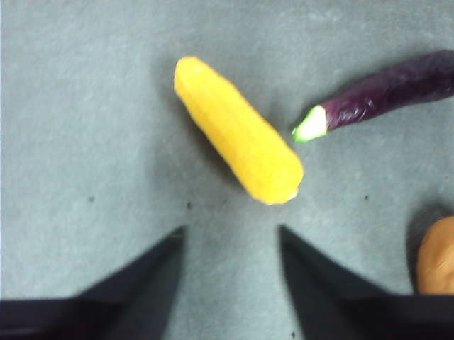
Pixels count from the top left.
lateral correction for the purple eggplant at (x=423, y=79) = right by 15.4 cm
the purple eggplant offset from the jaw tips along pointing direction = 15.6 cm
the purple eggplant above/below tool axis (wrist cam) = up by 4.9 cm
